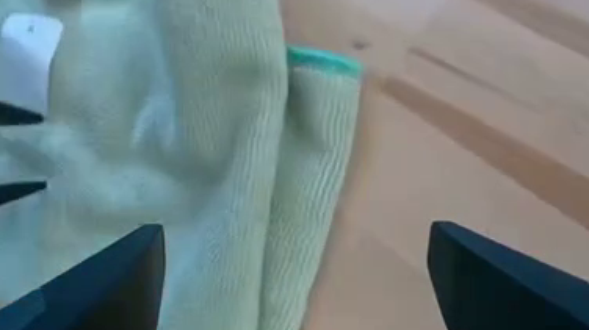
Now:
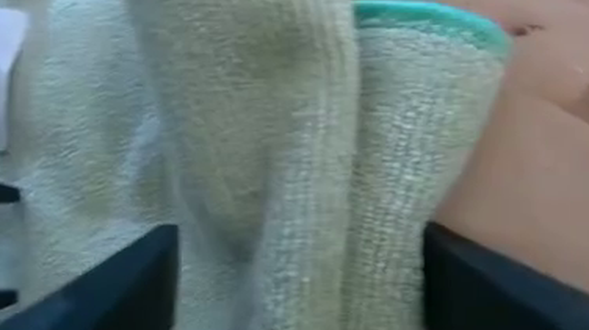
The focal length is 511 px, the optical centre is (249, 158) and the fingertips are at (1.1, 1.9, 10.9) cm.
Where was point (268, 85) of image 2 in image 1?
[240, 92]
